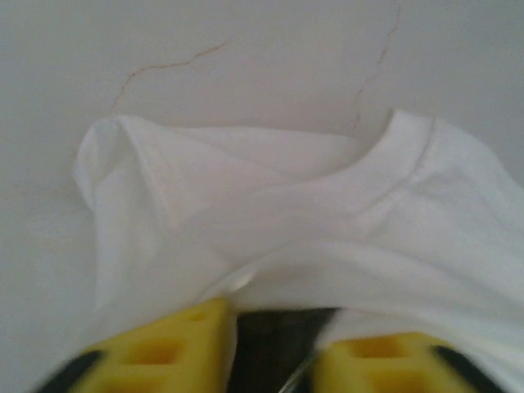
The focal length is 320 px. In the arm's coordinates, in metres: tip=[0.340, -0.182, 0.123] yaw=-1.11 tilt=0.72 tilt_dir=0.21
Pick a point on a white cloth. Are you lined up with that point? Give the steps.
White cloth: at (403, 237)
Where the gripper would land if lowered vertically: (232, 296)
Offset right in the picture: about 0.096 m
Offset up in the picture: about 0.032 m
Picture right, in the arm's axes = (cos(yaw), sin(yaw)) = (cos(-1.11), sin(-1.11)) = (0.445, -0.896)
Picture up, in the arm's axes = (-sin(yaw), cos(yaw)) = (0.896, 0.445)
Move = offset right * picture right + offset up * picture up = 0.096 * (0.445, -0.896) + 0.032 * (0.896, 0.445) = (0.071, -0.072) m
Goal = tip + move = (0.340, -0.182) + (0.071, -0.072) = (0.411, -0.254) m
Length of the move = sqrt(0.071^2 + (-0.072)^2) = 0.101 m
Lined up (within 0.02 m)? 0.101 >= 0.02, so no
